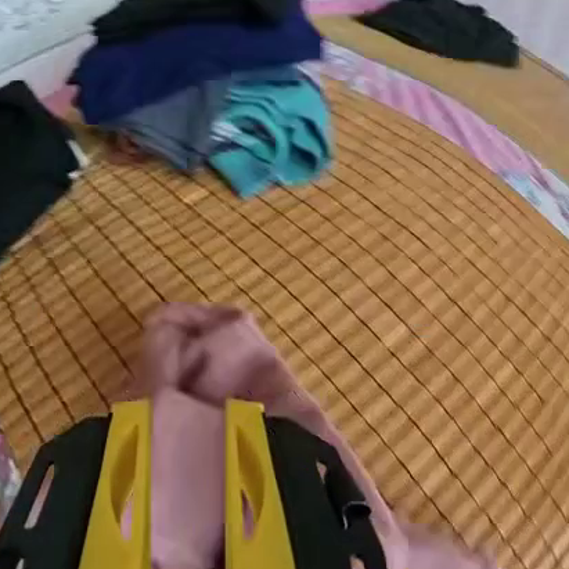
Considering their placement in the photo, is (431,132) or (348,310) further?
(431,132)

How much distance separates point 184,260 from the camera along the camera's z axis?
0.558m

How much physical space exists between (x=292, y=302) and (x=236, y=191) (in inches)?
9.32

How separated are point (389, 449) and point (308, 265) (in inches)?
10.77

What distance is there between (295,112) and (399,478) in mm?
546

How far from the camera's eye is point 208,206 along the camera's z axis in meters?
0.632

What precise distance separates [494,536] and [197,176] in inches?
27.39

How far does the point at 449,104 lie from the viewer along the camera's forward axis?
0.960 meters

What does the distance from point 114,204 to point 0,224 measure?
0.633 feet

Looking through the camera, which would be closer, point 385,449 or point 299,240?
point 385,449

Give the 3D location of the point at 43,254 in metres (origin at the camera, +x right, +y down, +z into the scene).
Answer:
(-0.381, -0.070, 0.559)

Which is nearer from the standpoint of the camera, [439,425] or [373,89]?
[439,425]

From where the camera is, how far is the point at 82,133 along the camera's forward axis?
72.2 cm

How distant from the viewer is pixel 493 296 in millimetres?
583

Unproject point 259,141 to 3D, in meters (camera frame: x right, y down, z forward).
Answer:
(-0.033, -0.241, 0.656)

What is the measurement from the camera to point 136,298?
1.680 feet

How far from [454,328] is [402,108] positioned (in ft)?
1.970

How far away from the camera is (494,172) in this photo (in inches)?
31.30

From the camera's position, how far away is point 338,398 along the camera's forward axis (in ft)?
1.486

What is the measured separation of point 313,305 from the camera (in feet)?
1.738

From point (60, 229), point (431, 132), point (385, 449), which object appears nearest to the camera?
point (385, 449)

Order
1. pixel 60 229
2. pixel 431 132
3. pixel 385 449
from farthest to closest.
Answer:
1. pixel 431 132
2. pixel 60 229
3. pixel 385 449

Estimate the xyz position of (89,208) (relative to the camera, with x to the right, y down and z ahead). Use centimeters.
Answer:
(-32.5, -14.8, 62.4)
